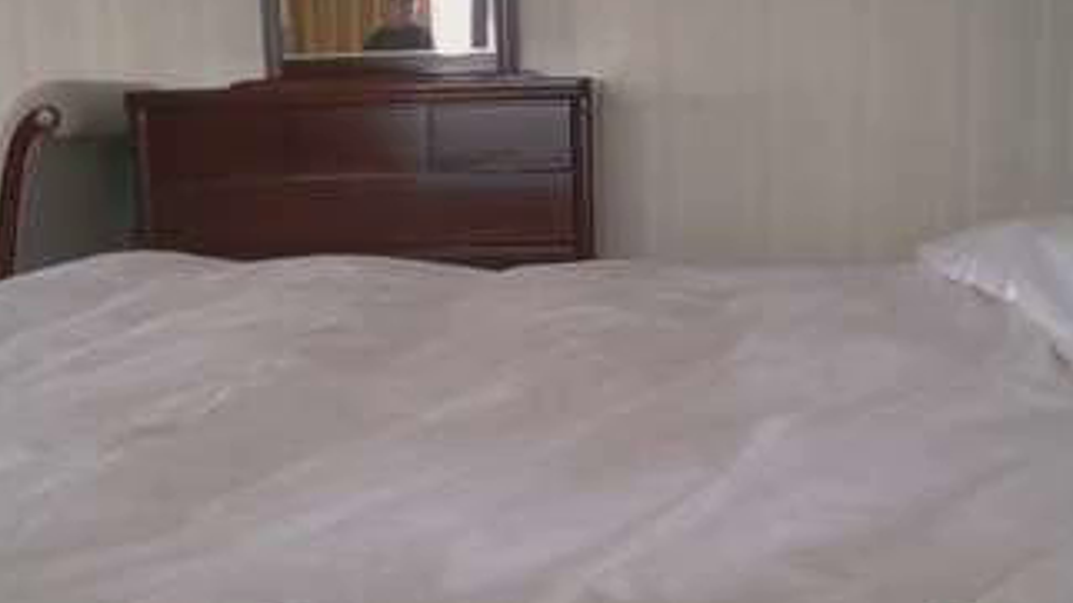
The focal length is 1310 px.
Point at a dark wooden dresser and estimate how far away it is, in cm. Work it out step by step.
Location: (431, 168)
Edge pixels: (138, 169), (588, 169)
Apparent span = 588 - 138 = 450 px
Actual span ≈ 114.0 cm
Depth = focal length * actual span / apparent span = 1310 * 114.0 / 450 = 331.9 cm
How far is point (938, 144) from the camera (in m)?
3.596
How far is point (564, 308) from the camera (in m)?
1.277
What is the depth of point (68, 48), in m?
3.743
